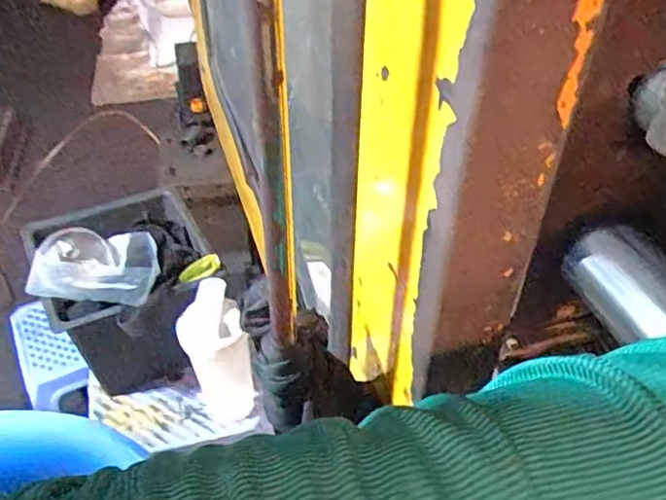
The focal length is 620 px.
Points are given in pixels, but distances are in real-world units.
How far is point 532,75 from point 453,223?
0.201 ft

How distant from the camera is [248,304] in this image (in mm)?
317

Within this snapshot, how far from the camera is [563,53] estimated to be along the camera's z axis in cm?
18.2

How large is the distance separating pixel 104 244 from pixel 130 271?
8.4 cm

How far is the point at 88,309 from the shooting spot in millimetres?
825

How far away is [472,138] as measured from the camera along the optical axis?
0.197 m

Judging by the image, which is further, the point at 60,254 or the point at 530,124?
the point at 60,254

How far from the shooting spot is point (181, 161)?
1300 millimetres

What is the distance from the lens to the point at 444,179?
21.5 cm

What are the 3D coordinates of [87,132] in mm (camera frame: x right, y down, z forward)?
(-916, -438, 2302)

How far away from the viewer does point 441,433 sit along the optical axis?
0.190 meters

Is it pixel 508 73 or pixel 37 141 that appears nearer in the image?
pixel 508 73

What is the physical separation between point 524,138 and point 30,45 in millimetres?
2298

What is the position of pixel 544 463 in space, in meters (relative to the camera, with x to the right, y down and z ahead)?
(0.066, 0.066, 0.192)

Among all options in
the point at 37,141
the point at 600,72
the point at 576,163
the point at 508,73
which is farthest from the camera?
the point at 37,141

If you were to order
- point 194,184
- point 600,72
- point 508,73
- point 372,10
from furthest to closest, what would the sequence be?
point 194,184, point 600,72, point 372,10, point 508,73

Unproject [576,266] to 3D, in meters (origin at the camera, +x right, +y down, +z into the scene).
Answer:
(0.196, 0.013, 0.495)

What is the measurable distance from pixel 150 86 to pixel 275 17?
2552 millimetres

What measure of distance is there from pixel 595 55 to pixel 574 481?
10.81 inches

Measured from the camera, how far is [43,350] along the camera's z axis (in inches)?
50.99

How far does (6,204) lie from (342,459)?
6.971 feet

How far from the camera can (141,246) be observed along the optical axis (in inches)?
34.76

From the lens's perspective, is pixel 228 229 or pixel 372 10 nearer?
pixel 372 10
